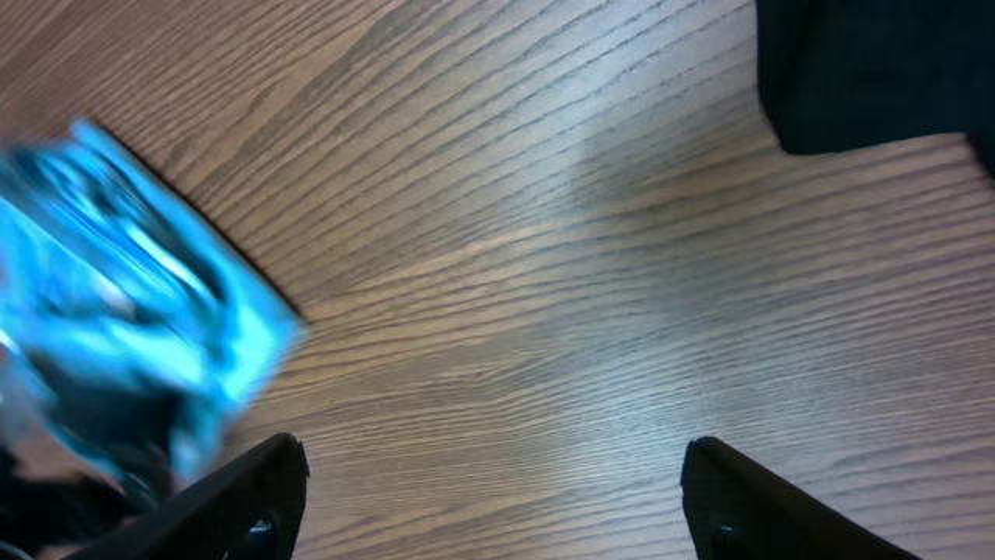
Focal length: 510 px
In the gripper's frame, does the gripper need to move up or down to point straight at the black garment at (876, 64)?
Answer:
You'd move up.
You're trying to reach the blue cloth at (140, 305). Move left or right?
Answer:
Should be left.
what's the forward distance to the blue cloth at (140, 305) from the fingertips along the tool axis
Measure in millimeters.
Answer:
About 231 mm along the axis.
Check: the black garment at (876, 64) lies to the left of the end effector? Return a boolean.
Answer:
false
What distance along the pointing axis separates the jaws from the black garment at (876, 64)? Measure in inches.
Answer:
5 in in the pointing direction.
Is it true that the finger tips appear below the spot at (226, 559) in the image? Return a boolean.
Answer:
False.
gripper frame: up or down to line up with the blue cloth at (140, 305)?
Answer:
It's down.
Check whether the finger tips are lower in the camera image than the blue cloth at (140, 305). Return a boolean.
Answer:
True.
